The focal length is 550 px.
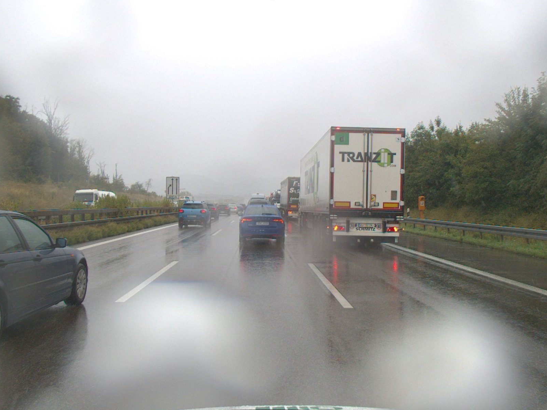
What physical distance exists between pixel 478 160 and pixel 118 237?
20095mm

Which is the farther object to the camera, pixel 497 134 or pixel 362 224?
pixel 497 134

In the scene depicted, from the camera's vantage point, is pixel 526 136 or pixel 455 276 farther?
pixel 526 136

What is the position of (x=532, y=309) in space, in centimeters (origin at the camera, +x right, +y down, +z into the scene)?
(381, 146, 815)

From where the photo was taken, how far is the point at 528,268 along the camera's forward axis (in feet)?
61.3

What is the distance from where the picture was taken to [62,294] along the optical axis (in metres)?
7.69

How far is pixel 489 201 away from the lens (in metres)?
32.0

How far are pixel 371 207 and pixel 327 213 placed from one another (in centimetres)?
153

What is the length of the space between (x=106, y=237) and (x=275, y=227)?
8.30 m

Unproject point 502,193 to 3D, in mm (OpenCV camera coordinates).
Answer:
(12467, -603, 30121)

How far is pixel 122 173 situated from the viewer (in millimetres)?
51743

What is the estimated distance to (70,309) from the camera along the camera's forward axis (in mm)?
7728

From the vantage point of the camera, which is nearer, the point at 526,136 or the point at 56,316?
the point at 56,316

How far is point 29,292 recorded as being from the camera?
6266 mm

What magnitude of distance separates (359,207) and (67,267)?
1289cm

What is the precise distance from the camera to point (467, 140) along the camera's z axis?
36526 millimetres

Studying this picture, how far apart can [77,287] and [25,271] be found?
1.93 meters

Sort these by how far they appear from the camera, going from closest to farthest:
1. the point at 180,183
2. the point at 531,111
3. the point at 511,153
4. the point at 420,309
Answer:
the point at 420,309
the point at 531,111
the point at 511,153
the point at 180,183

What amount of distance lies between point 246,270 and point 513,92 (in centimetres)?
2119

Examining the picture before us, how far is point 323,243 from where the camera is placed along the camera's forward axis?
1898cm

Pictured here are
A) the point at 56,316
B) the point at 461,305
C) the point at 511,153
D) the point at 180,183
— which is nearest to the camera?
the point at 56,316

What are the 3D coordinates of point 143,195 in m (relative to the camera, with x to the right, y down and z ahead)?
(-12.34, -0.83, 52.45)

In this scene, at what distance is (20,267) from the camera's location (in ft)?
20.4
